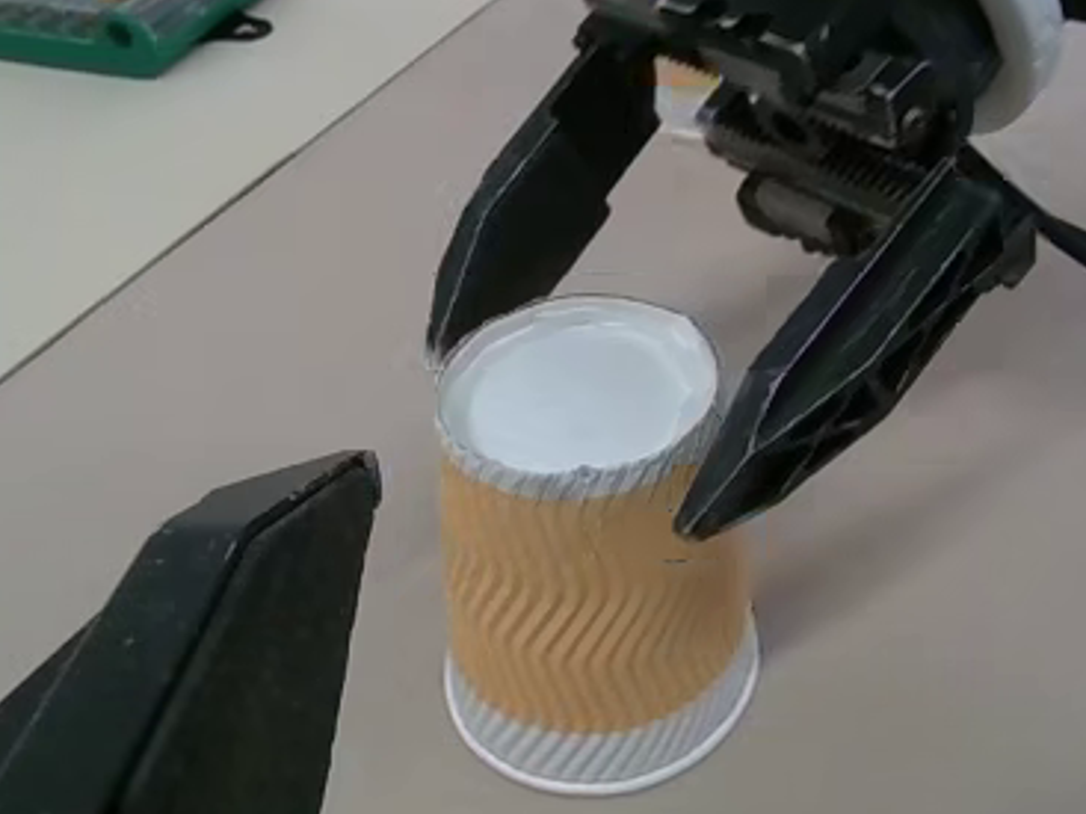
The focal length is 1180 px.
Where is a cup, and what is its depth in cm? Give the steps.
Location: (590, 549)
Opposite edges: (443, 550), (742, 540)
Span in pixels = √((742 − 443)² + (550 − 540)²) = 299 px
Physical span ≈ 5.3 cm
Distance = focal length × physical span / span in pixels = 1180 × 5.3 / 299 = 20.9 cm
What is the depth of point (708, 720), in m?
0.235
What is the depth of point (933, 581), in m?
0.269
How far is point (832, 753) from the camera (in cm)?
23.9
